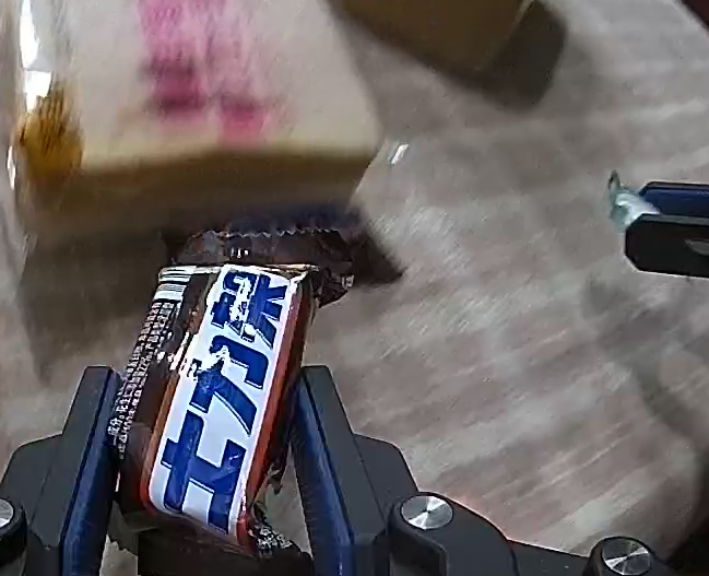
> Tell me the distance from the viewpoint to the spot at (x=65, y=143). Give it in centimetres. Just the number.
13.7
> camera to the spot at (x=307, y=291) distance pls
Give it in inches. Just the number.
4.6
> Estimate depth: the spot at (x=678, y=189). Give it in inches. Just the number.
8.1
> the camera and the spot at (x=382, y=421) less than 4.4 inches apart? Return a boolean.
false
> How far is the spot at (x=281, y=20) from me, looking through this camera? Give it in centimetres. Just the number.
18.3
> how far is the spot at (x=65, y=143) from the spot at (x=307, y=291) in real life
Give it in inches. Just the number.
2.6
